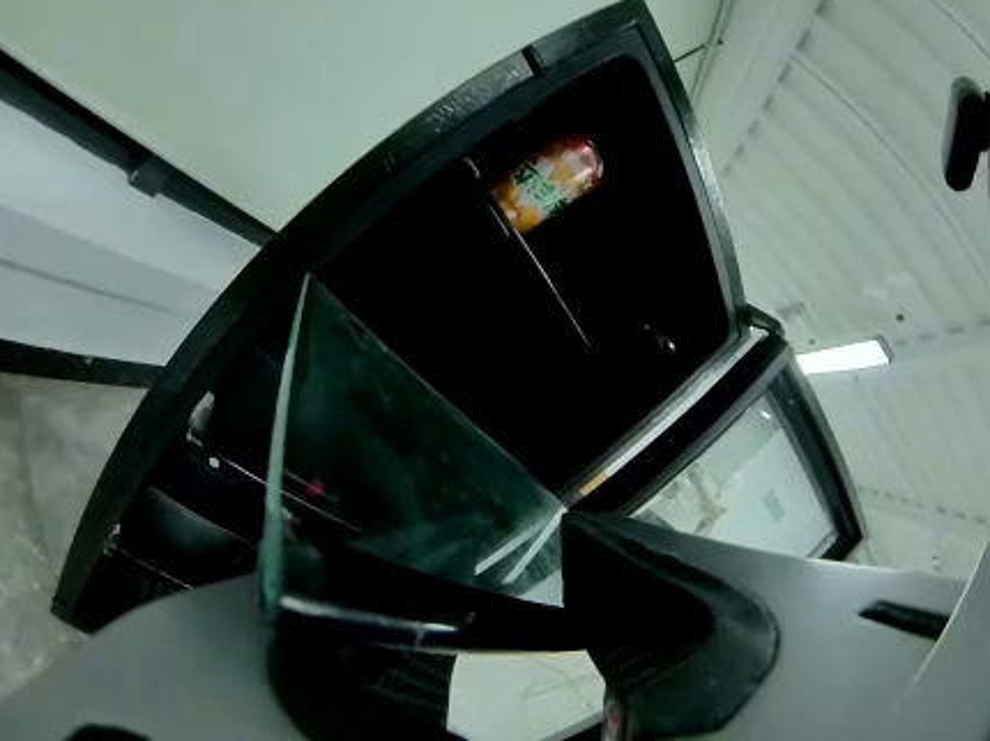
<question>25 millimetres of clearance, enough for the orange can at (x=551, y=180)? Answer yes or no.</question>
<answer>No.</answer>
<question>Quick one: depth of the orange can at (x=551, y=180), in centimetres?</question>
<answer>28.1 centimetres.</answer>
